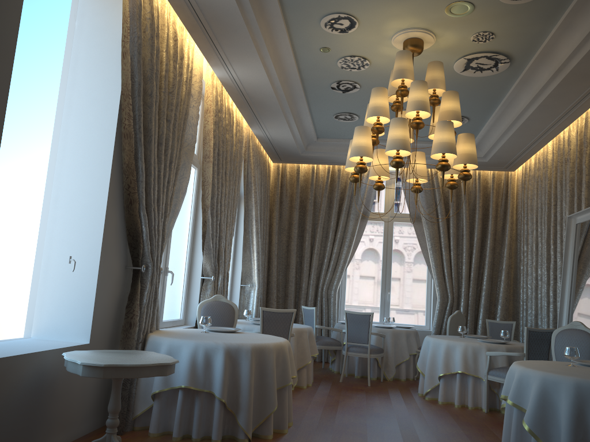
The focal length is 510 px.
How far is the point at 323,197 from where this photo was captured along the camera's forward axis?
35.1 feet

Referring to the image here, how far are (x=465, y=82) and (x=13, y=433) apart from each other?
6.41 metres

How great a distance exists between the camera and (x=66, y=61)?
473 centimetres

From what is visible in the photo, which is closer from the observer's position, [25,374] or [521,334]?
[25,374]

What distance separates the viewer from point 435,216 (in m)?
10.3

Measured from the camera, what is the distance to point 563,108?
22.8 ft

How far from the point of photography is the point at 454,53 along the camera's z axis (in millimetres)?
6197

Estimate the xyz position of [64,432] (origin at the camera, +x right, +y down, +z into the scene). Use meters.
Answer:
(-1.80, 1.66, 4.00)

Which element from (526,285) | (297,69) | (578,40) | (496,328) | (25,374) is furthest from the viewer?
(526,285)

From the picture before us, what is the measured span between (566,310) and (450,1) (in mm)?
4287

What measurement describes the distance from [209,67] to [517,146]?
5.33 metres

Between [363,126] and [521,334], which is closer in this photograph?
[363,126]

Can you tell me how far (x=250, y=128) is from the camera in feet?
30.1

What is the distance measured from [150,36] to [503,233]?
811 cm

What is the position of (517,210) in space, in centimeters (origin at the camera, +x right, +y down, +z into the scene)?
(451, -22, 1037)

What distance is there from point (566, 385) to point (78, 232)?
4.13 m

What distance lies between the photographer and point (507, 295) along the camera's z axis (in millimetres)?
9895

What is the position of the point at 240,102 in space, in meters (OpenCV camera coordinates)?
(-0.81, -1.76, 7.58)

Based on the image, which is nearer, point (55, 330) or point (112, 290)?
point (55, 330)

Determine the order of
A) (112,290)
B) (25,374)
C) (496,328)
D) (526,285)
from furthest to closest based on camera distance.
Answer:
1. (526,285)
2. (496,328)
3. (112,290)
4. (25,374)

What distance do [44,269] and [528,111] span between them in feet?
21.3

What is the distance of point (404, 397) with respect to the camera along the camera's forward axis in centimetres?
701

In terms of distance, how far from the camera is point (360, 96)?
25.3 ft
